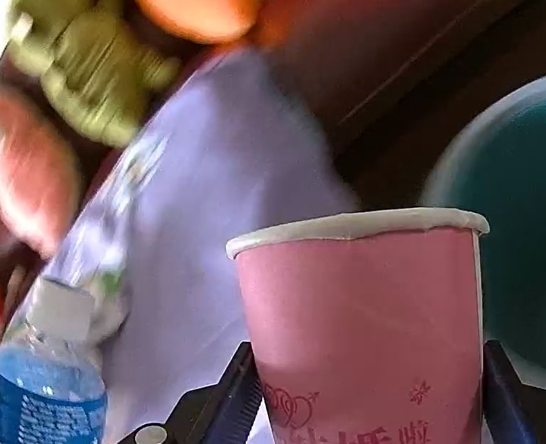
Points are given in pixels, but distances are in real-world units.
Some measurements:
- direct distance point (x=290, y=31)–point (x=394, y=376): 26.3 in.
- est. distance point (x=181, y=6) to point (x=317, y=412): 37.8 in.
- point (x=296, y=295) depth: 3.3 in.
